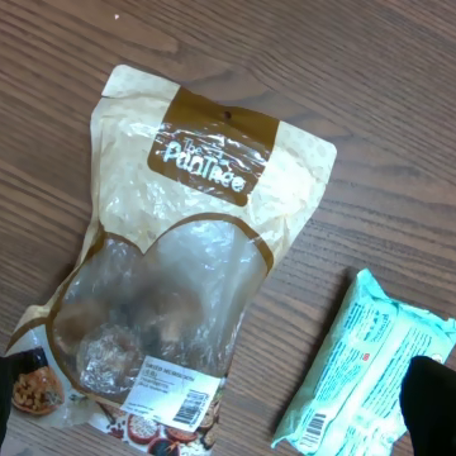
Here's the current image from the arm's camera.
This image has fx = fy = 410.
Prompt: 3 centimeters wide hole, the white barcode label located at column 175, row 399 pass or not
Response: No.

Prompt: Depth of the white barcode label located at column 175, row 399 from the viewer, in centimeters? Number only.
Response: 23.7

